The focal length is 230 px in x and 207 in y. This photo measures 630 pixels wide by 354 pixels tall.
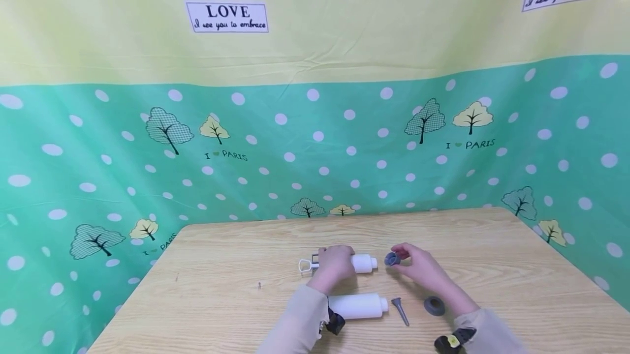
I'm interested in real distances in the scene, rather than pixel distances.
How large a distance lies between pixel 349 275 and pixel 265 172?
0.336m

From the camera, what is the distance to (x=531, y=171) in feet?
1.920

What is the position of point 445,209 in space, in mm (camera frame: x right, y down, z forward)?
(389, 109, 702)

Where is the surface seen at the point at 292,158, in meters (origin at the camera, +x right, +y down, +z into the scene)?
(-0.064, -0.051, 0.557)

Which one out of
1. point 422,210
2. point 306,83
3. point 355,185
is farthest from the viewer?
point 422,210

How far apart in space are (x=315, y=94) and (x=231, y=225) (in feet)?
1.620

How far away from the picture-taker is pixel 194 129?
1.797 feet

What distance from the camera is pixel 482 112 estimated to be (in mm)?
524

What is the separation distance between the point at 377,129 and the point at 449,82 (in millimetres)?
185

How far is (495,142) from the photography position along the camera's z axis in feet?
1.854

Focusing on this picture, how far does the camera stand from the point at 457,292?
38.2cm

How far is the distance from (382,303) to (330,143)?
386mm

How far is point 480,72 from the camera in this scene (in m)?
0.481

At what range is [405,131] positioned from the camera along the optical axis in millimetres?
552

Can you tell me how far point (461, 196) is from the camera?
2.186 ft

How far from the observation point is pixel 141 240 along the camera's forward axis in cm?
62.1

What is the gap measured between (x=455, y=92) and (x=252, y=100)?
45.2 centimetres

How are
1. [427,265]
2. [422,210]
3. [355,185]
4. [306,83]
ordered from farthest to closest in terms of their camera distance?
1. [422,210]
2. [355,185]
3. [306,83]
4. [427,265]

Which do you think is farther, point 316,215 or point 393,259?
point 316,215

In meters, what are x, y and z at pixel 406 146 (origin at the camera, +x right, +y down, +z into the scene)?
(0.223, -0.087, 0.583)

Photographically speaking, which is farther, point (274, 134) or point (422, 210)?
point (422, 210)

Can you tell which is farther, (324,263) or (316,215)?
(316,215)

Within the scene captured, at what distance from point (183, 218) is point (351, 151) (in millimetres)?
567
